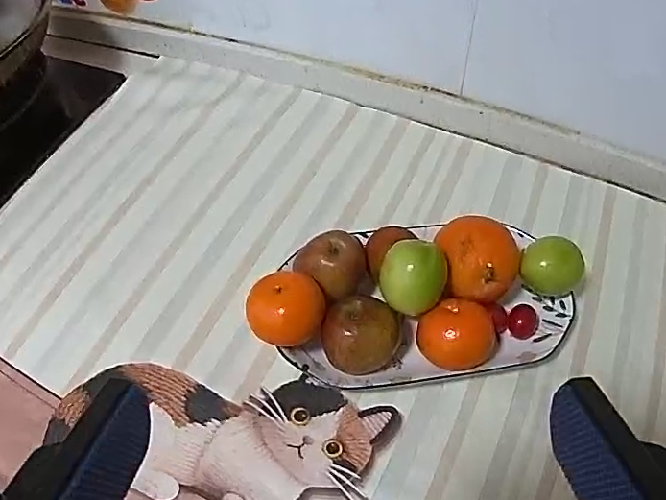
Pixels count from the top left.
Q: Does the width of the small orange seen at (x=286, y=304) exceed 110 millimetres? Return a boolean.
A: False
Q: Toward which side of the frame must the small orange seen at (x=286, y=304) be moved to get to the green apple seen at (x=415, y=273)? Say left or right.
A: Right.
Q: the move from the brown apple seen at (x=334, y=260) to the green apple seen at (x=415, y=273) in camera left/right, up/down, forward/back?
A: Right: 63 millimetres, down: 9 millimetres, back: 29 millimetres.
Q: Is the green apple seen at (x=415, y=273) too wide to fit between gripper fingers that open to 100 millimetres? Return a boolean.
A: False
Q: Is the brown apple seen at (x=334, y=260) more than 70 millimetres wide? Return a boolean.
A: False
